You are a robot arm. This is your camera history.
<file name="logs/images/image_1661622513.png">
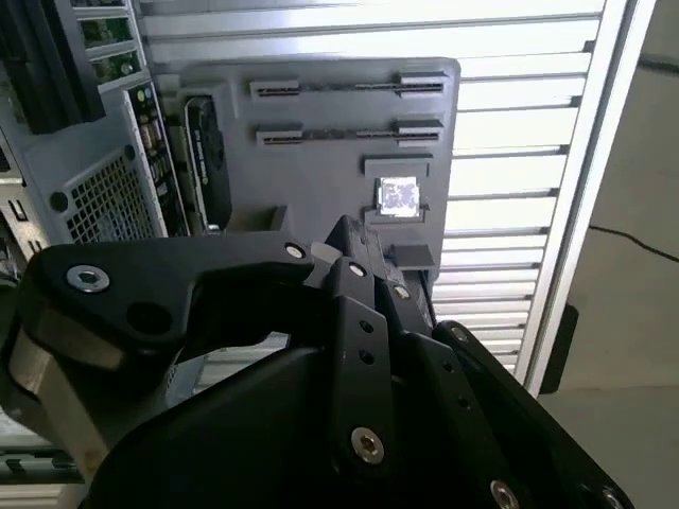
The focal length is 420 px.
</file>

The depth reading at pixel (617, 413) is 170.3cm.
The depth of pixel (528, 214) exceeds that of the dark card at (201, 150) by 11.0cm.
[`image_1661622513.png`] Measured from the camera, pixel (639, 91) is 111.6cm away.
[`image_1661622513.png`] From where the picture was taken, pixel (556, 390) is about 174.2cm away.
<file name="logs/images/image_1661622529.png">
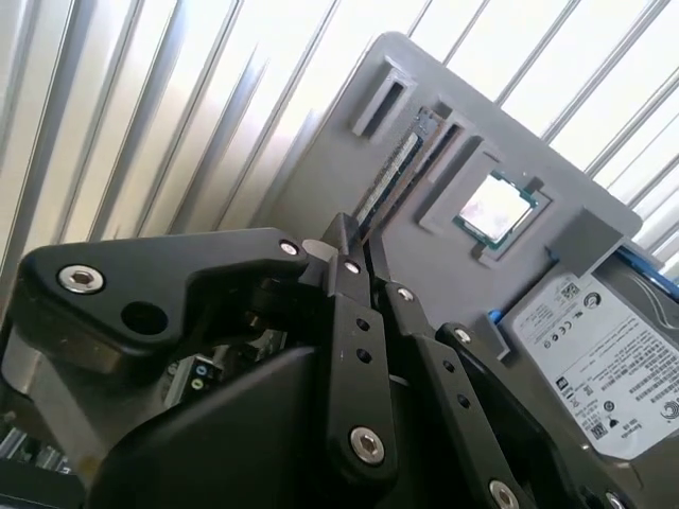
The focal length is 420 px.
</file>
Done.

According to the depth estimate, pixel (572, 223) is 25.6cm from the camera.
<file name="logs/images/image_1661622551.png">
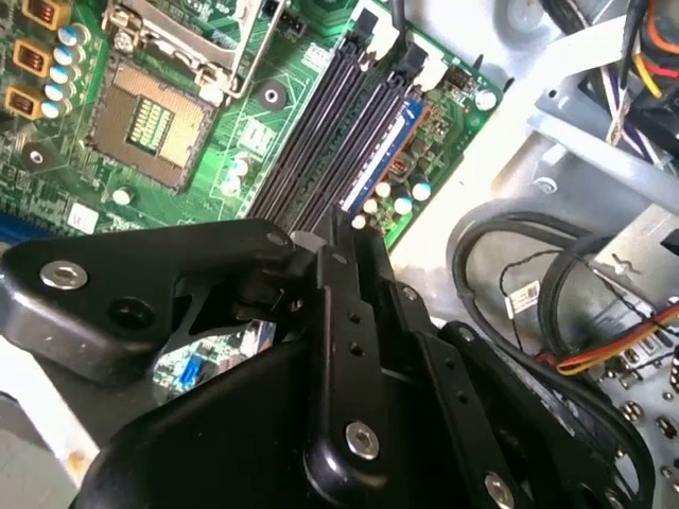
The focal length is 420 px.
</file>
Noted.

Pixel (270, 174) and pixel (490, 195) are 10.6cm apart.
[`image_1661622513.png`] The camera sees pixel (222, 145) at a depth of 31.8cm.
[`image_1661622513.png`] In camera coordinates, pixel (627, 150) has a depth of 120.0cm.
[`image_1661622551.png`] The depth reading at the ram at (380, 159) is 15.5cm.
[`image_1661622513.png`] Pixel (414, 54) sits 31.8cm from the camera.
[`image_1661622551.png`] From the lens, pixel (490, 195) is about 20.4cm away.
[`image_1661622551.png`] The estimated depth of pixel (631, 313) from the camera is 23.8cm.
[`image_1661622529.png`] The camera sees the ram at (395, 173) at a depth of 14.4cm.
